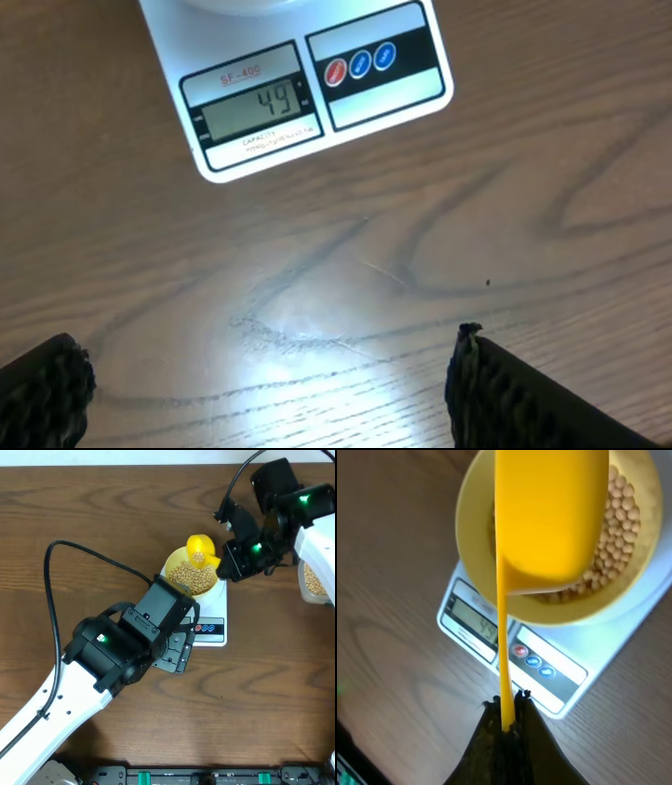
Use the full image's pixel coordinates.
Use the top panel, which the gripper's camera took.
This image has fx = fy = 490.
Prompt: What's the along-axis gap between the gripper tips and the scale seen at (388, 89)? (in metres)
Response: To be level with the scale seen at (388, 89), the gripper must still advance 0.199 metres.

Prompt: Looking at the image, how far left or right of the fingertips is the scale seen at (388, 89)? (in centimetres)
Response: I need to move sideways to line up with the scale seen at (388, 89), and the move is 6.6 centimetres to the right.

